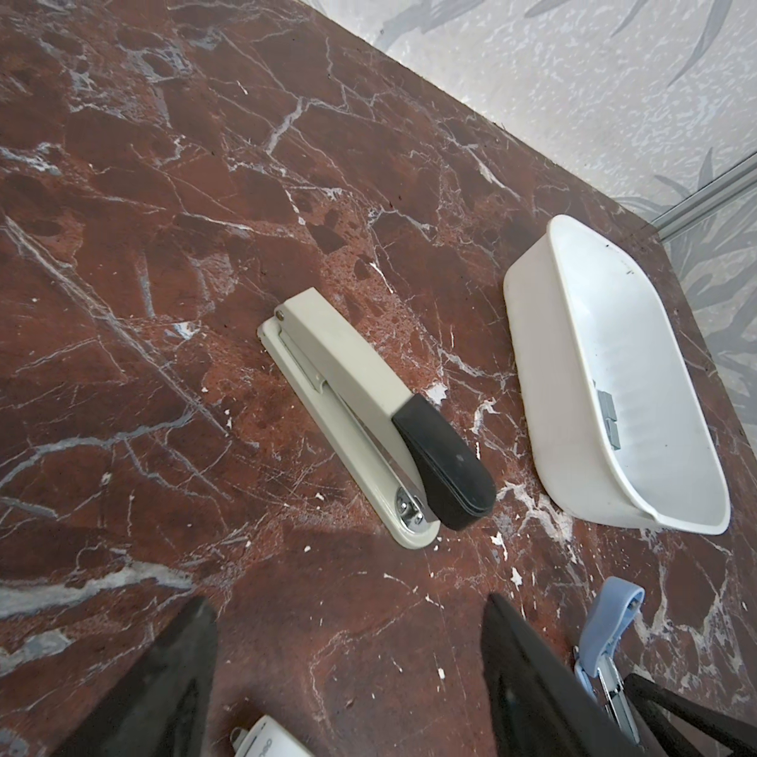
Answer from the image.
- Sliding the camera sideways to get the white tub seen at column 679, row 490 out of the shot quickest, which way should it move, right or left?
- left
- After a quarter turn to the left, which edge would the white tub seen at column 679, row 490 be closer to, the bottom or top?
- top
